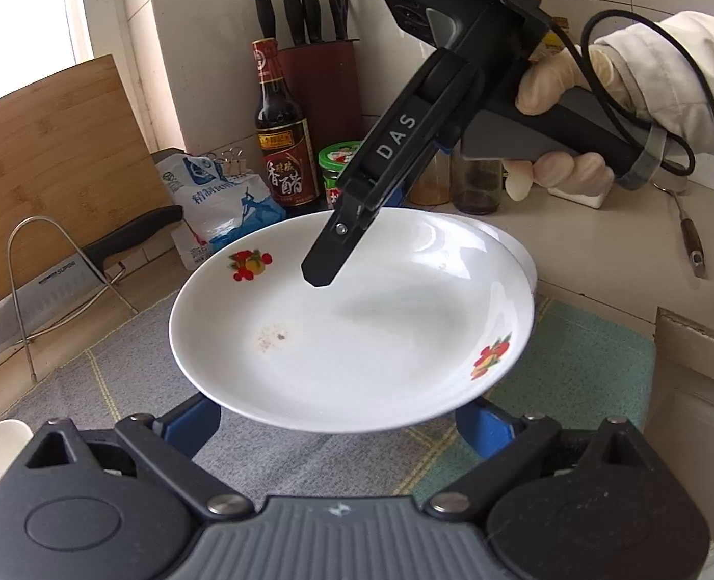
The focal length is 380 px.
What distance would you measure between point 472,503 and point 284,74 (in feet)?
1.68

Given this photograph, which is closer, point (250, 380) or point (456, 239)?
point (250, 380)

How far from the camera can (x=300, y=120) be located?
0.44m

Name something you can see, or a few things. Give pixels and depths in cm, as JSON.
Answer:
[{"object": "grey mat", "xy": [262, 449], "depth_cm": 22.2}, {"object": "white fruit-print plate", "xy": [351, 327], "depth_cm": 18.1}]

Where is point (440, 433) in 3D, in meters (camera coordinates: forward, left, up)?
(0.219, -0.052, -0.088)

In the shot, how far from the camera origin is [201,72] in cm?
43.0

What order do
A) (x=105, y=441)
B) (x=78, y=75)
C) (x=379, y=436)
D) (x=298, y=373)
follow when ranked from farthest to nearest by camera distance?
1. (x=78, y=75)
2. (x=379, y=436)
3. (x=298, y=373)
4. (x=105, y=441)

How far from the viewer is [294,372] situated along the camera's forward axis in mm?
157

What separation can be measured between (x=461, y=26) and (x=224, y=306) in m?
0.18

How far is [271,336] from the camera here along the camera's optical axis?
0.17 m

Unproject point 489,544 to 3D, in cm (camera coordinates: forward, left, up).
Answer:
(4.9, -2.2, -4.1)

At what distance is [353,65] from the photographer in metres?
0.48

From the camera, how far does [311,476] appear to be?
203 millimetres

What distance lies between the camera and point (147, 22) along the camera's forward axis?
14.13 inches

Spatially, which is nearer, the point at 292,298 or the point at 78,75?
the point at 292,298

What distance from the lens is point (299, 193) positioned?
0.48 metres

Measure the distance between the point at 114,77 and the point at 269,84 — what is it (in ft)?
0.65

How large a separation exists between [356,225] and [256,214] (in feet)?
1.00
